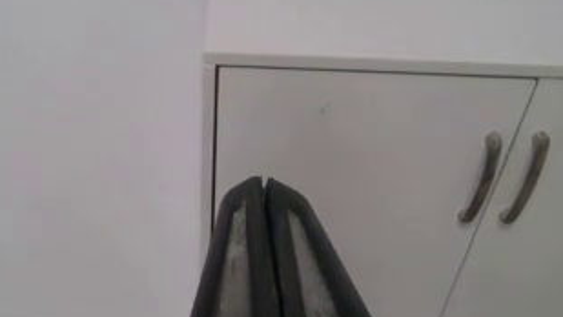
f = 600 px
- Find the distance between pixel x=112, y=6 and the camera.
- Its depth is about 66.0 cm.
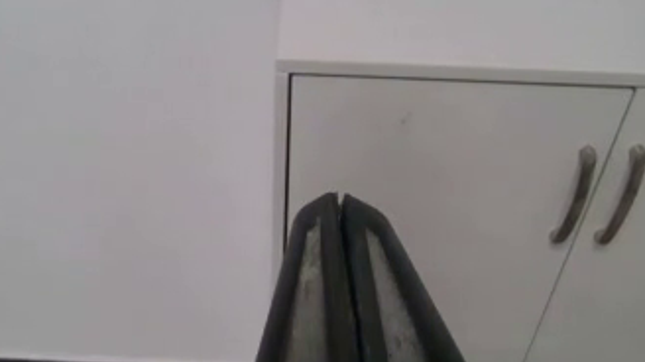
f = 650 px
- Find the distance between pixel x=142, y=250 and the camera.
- Its depth is about 84.8 cm.
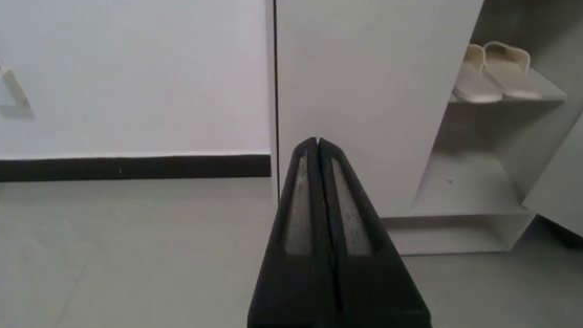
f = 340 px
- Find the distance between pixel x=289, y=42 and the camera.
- Its depth is about 38.1 cm.
